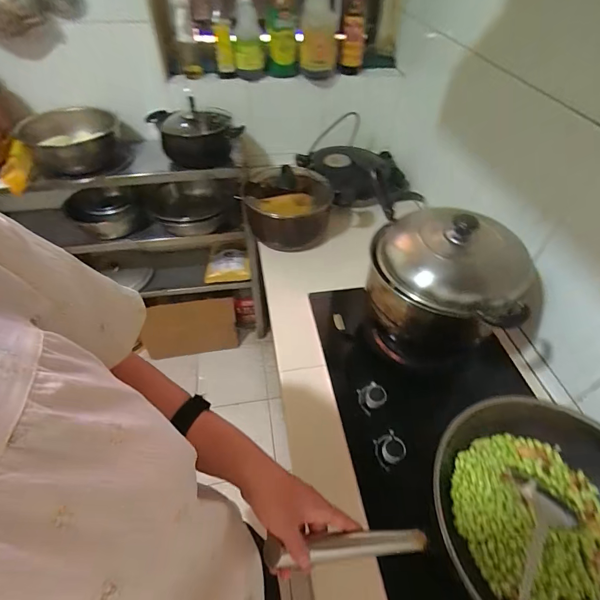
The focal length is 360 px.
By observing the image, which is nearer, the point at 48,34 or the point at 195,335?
the point at 48,34

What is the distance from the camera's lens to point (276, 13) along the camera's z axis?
0.99 m

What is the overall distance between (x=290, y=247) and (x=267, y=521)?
0.73m

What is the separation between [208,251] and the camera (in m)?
1.51

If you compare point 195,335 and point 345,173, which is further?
point 195,335

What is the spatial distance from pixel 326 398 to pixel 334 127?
820 mm

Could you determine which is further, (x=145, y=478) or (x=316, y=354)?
(x=316, y=354)

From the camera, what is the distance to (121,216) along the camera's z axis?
113.9cm

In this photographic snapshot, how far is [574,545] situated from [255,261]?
1.12 m

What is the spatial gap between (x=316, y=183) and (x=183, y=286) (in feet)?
2.14

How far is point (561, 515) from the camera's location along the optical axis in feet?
1.63

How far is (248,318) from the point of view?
1588 millimetres

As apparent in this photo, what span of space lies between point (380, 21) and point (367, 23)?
0.04m

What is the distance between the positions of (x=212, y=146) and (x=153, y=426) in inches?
38.20

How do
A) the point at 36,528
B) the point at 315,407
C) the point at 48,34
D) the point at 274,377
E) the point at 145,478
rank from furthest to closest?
the point at 274,377, the point at 48,34, the point at 315,407, the point at 145,478, the point at 36,528

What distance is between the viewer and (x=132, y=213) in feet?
3.79

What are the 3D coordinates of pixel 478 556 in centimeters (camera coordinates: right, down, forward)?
(24.1, 34.6, 48.7)

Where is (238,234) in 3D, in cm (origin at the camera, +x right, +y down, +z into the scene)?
(-20.1, -21.4, 118.3)

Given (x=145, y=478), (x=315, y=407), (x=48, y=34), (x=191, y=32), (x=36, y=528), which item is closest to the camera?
(x=36, y=528)

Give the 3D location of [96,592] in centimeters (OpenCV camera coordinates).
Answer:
(-9.8, 14.1, 17.3)

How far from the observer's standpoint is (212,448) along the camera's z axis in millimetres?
392

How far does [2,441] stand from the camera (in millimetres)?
164

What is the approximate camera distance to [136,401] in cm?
24.3
